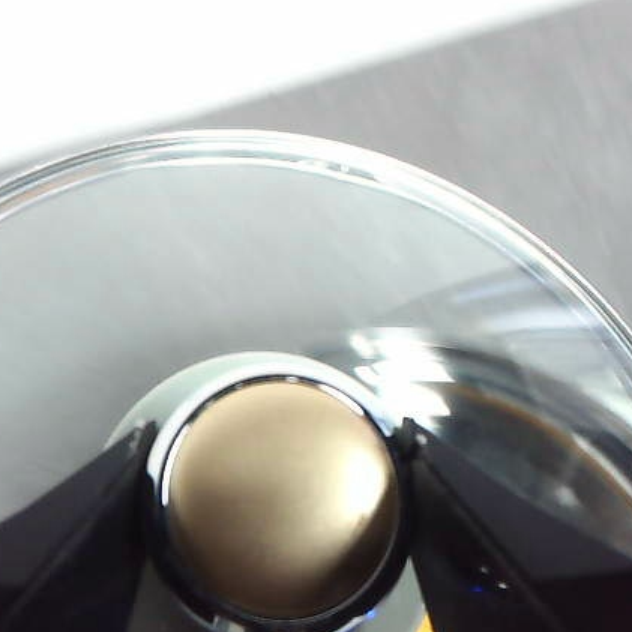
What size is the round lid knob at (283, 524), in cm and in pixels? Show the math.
True size ≈ 2.9 cm
Edge pixels: (283, 380), (283, 617)
Size in the image = 617 - 380 = 237 px
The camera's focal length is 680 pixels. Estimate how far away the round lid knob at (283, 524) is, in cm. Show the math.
Distance from the camera = focal length * true size / size in the image = 680 * 2.9 / 237 = 8.3 cm
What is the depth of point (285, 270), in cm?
55.9
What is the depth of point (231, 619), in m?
0.080
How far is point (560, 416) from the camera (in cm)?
27.1
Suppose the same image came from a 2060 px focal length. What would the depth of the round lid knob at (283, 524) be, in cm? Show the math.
Distance from the camera = focal length * true size / size in the image = 2060 * 2.9 / 237 = 25.2 cm
